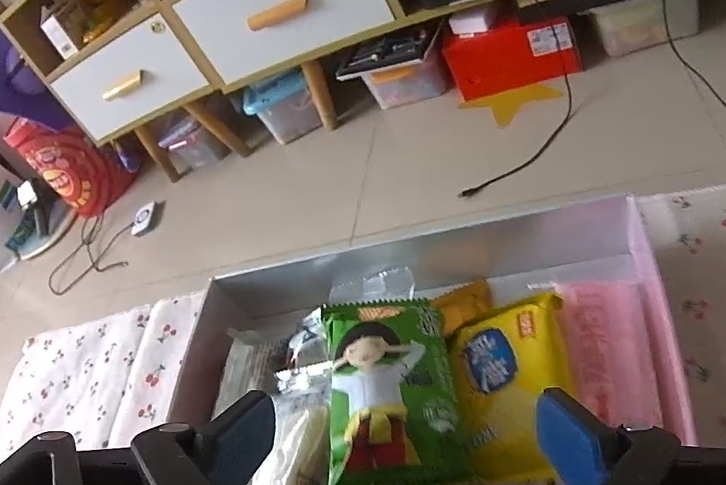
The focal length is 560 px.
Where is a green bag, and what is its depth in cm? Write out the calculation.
Pixel: (395, 409)
Endpoints: (330, 401), (454, 393)
Apparent size = sqrt((454 - 330)^2 + (401 - 393)^2) = 124 px
Real size ≈ 4.7 cm
Distance from the camera = focal length * real size / apparent size = 560 * 4.7 / 124 = 21.2 cm
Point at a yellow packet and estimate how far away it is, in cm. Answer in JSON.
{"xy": [510, 355], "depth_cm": 22.7}
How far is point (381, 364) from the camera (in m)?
0.21
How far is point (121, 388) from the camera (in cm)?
37.6
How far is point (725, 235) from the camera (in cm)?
26.7
